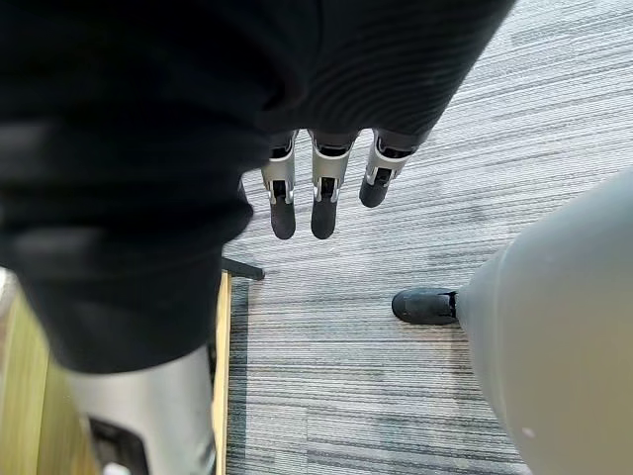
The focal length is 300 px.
**Is the camera more than 0.3 m away from point (366, 292)? Return a boolean.**
True

**Is the camera more than 0.3 m away from point (290, 449)? Return a boolean.**
True

**Is the camera more than 0.2 m away from point (43, 459)? Return a boolean.**
True

